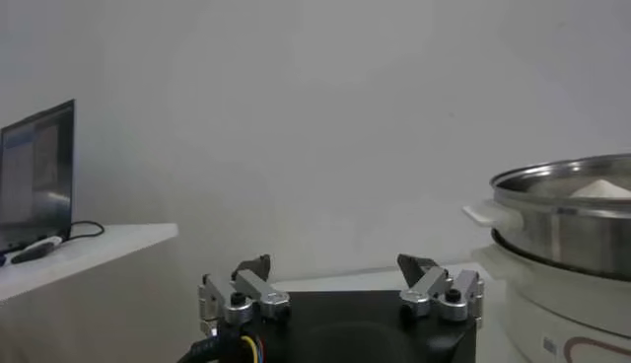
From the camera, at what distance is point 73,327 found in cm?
92.9

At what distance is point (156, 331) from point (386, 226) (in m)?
0.689

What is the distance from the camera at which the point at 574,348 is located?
12.53 inches

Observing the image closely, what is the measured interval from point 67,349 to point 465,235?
3.754 feet

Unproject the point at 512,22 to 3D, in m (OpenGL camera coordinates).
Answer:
(0.384, 0.321, -0.630)

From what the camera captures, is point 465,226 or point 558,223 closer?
point 558,223

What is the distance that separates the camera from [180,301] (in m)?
0.858

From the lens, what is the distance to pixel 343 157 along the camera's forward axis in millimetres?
728

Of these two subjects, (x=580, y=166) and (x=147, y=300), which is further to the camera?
(x=147, y=300)

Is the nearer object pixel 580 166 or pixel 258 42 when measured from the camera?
pixel 580 166

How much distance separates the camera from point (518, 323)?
38.8 cm

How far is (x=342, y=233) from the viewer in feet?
2.482

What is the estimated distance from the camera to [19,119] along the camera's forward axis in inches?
33.40

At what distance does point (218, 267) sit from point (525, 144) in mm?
756

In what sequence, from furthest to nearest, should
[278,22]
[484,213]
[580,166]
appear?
[278,22], [580,166], [484,213]

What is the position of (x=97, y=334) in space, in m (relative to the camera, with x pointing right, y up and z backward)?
(-0.623, -0.421, -0.919)

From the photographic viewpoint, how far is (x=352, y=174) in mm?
730

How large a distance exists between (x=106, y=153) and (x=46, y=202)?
21.5 cm

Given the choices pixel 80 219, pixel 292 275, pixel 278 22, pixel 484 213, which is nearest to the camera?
pixel 484 213

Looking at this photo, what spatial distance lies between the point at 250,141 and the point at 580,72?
0.687 m

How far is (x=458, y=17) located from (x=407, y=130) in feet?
0.790

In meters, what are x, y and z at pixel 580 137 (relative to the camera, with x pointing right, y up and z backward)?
(0.531, 0.099, -0.646)

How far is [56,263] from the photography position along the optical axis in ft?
1.387
